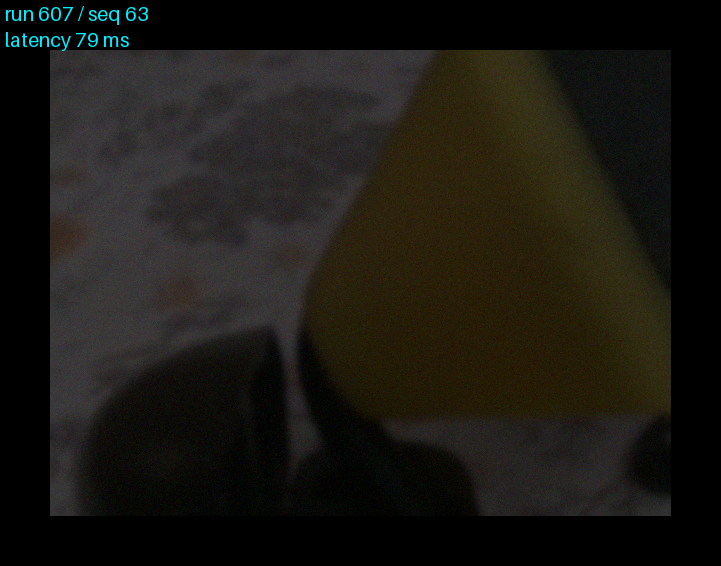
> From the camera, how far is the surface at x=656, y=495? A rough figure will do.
Roughly 24 cm.
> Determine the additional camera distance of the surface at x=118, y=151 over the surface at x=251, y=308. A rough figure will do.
9 cm, approximately.
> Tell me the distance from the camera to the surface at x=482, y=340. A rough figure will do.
It's roughly 7 cm from the lens.
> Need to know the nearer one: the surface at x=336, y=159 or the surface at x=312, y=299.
The closer one is the surface at x=312, y=299.
